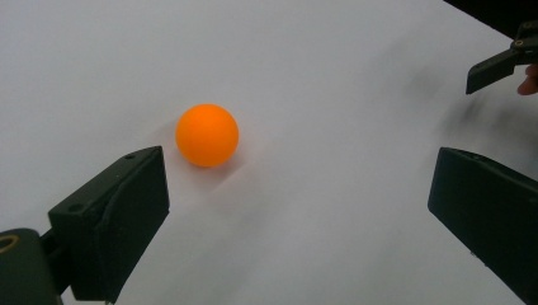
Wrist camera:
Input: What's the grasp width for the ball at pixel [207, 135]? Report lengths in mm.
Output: Just about 39 mm.
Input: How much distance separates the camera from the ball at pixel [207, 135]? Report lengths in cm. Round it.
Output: About 16 cm.
